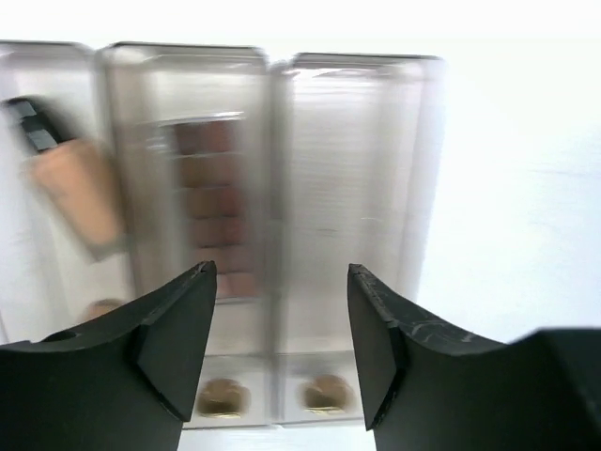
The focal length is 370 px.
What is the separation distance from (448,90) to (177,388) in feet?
0.762

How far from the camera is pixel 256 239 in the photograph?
26.2 centimetres

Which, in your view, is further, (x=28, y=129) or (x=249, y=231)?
(x=249, y=231)

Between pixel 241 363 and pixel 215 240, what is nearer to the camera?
pixel 215 240

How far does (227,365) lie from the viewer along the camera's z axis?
0.958 feet

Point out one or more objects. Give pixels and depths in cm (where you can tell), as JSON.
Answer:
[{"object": "beige foundation bottle", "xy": [80, 193], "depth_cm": 20.8}, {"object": "clear plastic three-compartment organizer", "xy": [274, 169]}, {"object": "white table", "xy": [516, 188], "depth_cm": 26.7}, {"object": "flat rectangular brown eyeshadow palette", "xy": [211, 197], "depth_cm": 24.8}]

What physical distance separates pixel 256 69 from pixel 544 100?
193 millimetres

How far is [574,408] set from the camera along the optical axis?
33 mm

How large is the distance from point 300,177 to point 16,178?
182 mm

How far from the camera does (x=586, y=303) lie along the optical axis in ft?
1.026

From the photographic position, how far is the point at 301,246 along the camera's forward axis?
26.8 centimetres

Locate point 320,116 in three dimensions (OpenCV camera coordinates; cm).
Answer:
(1.7, -7.2, 23.6)

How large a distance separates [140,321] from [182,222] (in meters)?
0.174

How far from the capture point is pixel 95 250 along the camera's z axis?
221mm

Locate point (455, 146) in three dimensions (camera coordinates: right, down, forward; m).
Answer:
(0.111, -0.057, 0.252)

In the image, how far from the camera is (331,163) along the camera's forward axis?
0.248m

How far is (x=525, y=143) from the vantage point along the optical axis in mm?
255

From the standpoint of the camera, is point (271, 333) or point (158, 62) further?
point (271, 333)
